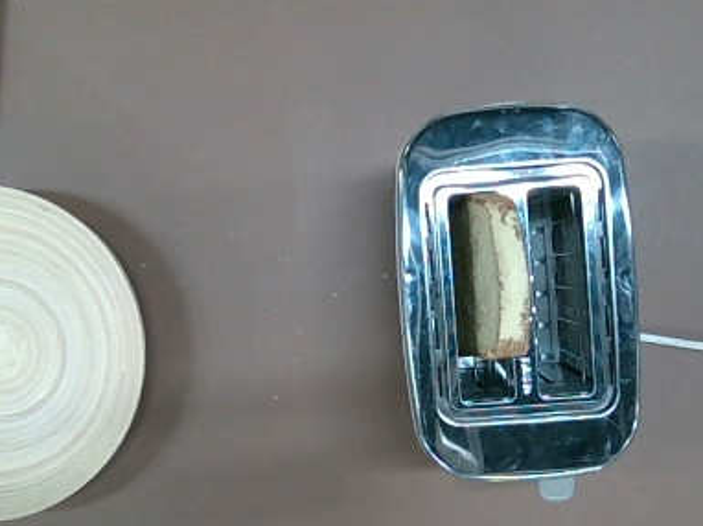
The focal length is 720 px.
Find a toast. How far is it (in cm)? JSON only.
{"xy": [494, 271], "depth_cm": 43.8}
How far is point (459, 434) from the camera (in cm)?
47.3
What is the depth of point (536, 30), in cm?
64.1
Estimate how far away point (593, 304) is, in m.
0.474
